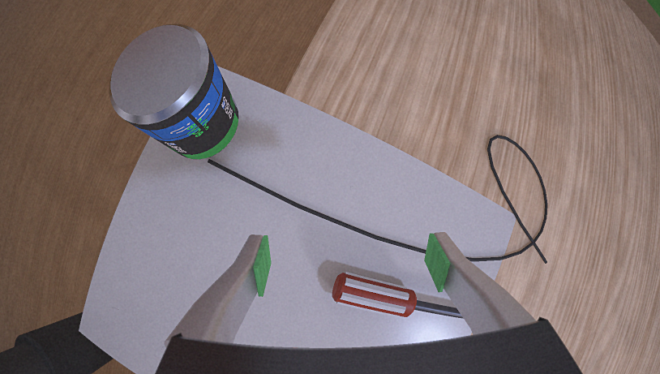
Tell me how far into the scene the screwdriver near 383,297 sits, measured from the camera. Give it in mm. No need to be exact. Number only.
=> 233
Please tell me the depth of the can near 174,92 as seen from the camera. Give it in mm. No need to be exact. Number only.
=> 153
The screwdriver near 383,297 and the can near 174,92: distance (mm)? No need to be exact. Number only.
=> 215
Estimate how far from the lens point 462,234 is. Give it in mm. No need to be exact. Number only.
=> 274
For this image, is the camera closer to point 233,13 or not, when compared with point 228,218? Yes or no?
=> No
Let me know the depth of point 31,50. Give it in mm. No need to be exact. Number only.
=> 1035
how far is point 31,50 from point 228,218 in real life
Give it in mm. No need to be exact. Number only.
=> 2104
